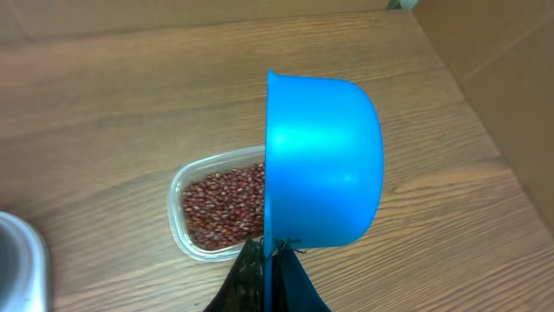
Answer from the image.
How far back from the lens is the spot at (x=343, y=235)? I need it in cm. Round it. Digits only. 10
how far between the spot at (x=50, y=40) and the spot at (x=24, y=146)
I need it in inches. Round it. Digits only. 7
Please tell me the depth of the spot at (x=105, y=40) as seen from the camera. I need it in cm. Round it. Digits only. 45
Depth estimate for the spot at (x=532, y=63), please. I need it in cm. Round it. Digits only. 45
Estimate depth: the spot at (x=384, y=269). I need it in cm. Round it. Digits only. 40
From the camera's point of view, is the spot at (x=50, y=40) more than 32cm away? yep
